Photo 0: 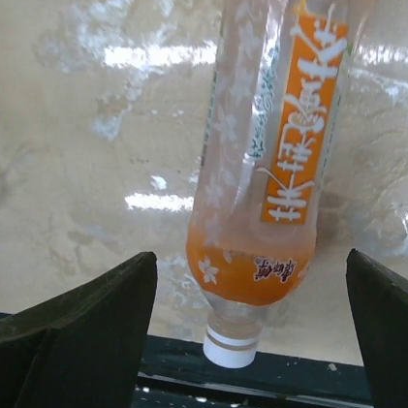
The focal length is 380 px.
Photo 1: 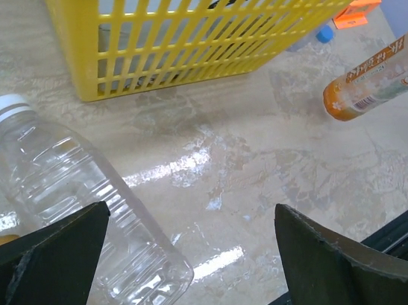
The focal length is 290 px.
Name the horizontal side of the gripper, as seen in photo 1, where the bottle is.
left
